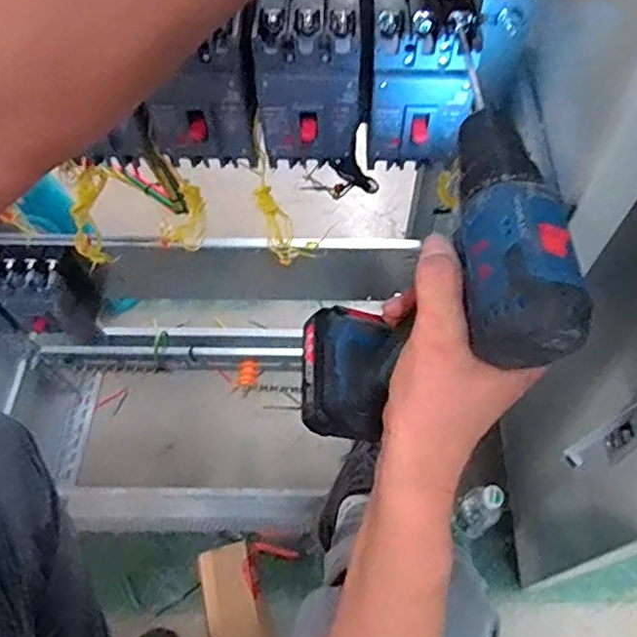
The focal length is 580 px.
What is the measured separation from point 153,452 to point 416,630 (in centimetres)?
100.2

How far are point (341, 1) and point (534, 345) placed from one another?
0.950 feet

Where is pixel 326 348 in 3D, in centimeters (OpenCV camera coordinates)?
(0.6, 2.0, 41.2)

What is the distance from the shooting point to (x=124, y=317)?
132.8 centimetres

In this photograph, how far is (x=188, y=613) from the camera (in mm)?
1077

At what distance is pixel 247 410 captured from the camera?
1255mm

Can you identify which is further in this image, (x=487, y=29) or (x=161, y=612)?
(x=161, y=612)

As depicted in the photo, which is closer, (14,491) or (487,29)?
(487,29)

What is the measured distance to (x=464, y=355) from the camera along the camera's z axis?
300 mm

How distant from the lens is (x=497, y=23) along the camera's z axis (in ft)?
1.386

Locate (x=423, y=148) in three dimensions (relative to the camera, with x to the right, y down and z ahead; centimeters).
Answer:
(8.5, -13.8, 45.3)

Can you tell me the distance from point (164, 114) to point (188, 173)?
33.31 inches

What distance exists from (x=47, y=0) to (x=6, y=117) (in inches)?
1.93

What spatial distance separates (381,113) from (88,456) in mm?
1046

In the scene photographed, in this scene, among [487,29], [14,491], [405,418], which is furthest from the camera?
[14,491]

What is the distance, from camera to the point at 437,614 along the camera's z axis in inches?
12.84

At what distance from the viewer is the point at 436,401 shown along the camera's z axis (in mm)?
305

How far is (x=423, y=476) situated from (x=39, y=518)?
502mm

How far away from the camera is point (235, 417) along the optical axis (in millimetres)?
1251

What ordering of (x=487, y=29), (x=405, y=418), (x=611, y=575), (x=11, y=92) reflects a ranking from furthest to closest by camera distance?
(x=611, y=575) → (x=487, y=29) → (x=405, y=418) → (x=11, y=92)

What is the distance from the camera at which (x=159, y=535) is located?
3.583ft

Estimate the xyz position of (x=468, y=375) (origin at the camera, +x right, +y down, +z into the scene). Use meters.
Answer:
(0.078, 0.028, 0.302)
